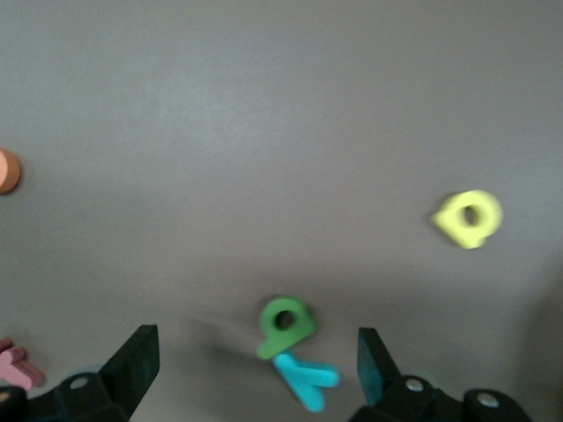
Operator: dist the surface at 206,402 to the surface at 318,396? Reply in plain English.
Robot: The Euclidean distance from the surface at 206,402 to the surface at 318,396 measures 62 millimeters.
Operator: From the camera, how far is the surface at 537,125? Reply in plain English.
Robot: The z-distance from the camera to the surface at 537,125 is 171 millimeters.
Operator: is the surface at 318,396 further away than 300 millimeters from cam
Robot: Nope.
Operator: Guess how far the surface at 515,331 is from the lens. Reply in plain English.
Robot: In camera coordinates, the surface at 515,331 has a depth of 173 millimeters.
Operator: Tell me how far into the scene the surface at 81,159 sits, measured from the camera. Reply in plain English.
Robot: The photo places the surface at 81,159 at a depth of 187 millimeters.
